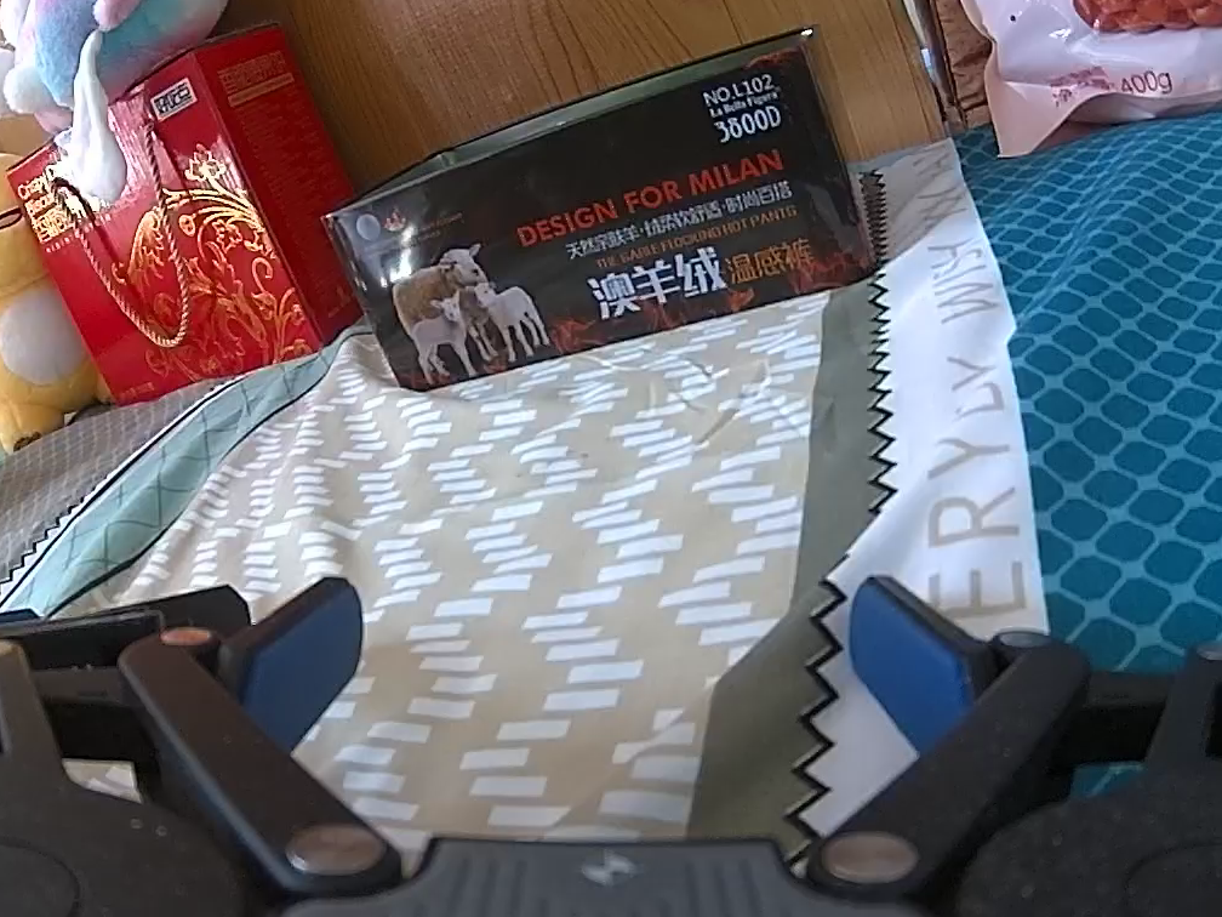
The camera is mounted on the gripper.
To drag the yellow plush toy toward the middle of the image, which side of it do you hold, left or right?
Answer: Right.
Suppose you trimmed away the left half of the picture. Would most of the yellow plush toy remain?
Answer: No.
